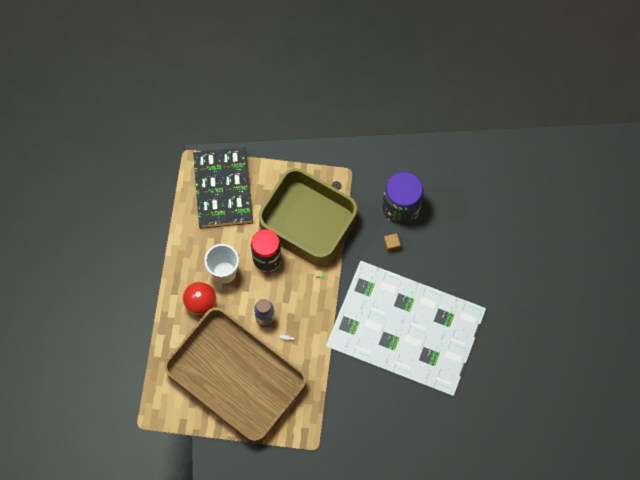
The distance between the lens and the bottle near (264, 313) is 2.8 m.
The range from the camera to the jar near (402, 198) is 2.8 m.
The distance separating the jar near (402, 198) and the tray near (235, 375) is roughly 0.5 m.
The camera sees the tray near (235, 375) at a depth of 2.8 m.
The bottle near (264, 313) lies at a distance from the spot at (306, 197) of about 0.3 m.
